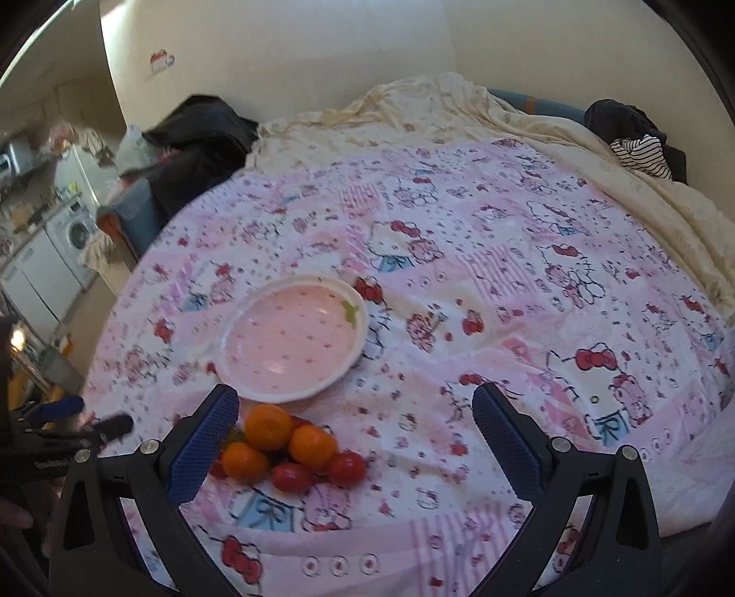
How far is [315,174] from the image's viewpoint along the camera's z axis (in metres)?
0.77

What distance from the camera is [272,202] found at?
2.145 feet

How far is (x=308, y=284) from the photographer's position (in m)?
0.40

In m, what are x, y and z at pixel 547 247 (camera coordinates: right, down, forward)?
(0.303, -0.092, 0.367)

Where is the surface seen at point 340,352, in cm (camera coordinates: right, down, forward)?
(-1.8, 5.5, 32.6)

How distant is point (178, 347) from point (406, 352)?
323mm

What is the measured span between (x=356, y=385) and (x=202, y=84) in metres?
1.72

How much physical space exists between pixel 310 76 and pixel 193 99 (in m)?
0.65

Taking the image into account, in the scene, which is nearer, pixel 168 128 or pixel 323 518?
pixel 323 518

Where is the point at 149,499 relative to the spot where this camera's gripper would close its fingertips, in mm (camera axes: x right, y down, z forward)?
(-51, 11, -87)

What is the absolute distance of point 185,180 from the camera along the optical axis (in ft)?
2.45

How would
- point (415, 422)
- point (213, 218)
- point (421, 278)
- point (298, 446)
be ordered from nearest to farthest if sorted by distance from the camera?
point (298, 446) < point (415, 422) < point (421, 278) < point (213, 218)

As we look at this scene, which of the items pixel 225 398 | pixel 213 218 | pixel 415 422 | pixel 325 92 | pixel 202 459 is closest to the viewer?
pixel 202 459

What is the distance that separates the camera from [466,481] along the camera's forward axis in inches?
7.32

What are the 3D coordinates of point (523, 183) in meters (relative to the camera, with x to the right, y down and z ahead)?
(0.398, -0.290, 0.541)

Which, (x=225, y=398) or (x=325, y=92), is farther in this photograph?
(x=325, y=92)

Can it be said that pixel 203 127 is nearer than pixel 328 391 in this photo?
No

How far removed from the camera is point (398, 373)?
0.28m

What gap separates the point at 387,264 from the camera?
1.339 feet

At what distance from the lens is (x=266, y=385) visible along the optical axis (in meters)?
0.30

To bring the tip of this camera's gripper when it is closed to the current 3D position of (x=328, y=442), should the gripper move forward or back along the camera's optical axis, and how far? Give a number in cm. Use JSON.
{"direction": "forward", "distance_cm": 9.6}

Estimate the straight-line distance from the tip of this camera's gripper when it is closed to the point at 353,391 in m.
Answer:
0.16

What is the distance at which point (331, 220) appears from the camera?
1.757ft

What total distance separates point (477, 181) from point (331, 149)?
0.62m

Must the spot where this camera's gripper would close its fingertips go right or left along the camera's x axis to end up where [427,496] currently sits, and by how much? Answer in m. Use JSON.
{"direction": "right", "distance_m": 0.056}

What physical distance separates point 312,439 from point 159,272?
1.497 ft
